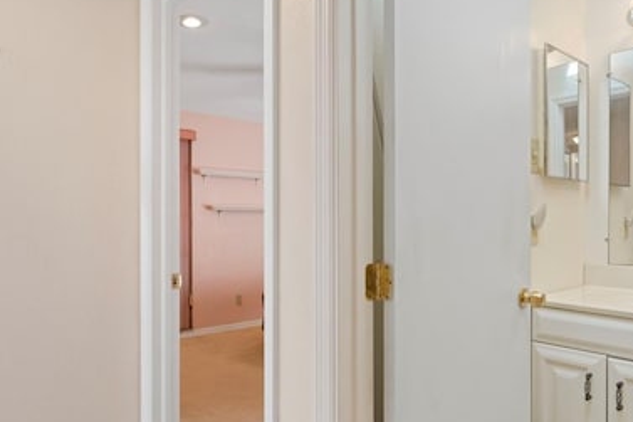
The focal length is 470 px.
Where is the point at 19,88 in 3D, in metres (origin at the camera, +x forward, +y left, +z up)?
(1.69, 1.09, 0.45)

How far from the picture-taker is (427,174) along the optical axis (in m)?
1.20

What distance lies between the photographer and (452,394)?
1.26 m

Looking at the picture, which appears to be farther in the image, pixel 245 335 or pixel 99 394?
pixel 245 335

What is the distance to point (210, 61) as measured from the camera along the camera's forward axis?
11.4ft

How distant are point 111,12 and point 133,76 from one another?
26 cm

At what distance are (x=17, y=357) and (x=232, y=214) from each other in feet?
12.7

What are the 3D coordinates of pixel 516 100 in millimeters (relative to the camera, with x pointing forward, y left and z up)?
(1545, -634, 352)

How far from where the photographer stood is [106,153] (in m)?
1.90

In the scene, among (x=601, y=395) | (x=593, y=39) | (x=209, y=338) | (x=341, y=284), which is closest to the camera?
(x=341, y=284)

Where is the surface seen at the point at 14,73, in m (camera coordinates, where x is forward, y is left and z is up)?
(1.68, 1.11, 0.50)

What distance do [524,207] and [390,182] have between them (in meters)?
0.70

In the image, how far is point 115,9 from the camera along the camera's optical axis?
6.30ft

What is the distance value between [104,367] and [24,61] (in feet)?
4.01

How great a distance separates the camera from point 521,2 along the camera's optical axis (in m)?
1.60

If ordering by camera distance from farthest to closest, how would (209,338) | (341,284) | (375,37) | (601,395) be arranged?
1. (209,338)
2. (601,395)
3. (375,37)
4. (341,284)

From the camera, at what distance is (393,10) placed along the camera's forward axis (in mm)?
1125

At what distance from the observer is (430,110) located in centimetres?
121

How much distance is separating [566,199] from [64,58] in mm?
2189

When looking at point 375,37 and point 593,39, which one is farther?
point 593,39

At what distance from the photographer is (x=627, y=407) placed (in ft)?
5.28

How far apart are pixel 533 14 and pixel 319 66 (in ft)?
4.45

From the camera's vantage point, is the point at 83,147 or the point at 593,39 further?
the point at 593,39
